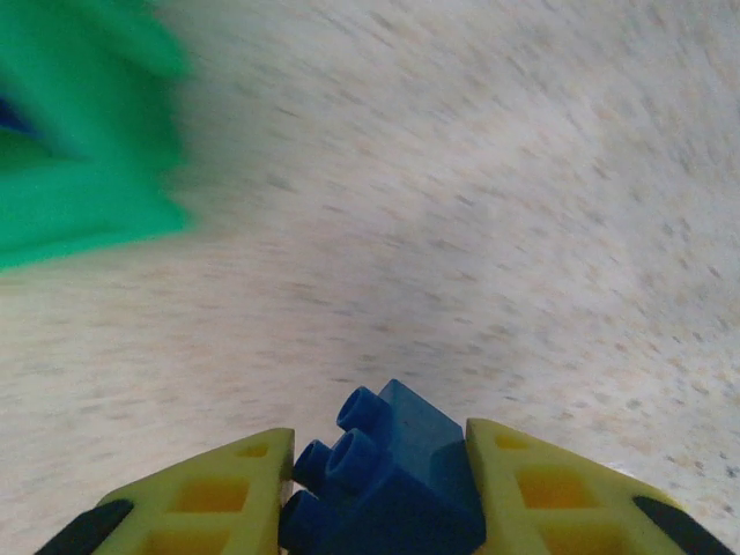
The distance of the table @ (463,231) from the green bin @ (81,174) is about 10 cm.
The surface at (467,58) lies at a distance from the surface at (103,171) of about 10 cm.
The Euclidean distance from the blue lego brick @ (393,474) to the surface at (666,228) measures 11 cm.
The 3D distance between the surface at (401,46) and the surface at (408,526) comes to 13 cm.
The picture puts the surface at (666,228) at a depth of 13 cm.
The distance from the camera to the blue lego brick @ (393,474) is 7 cm.
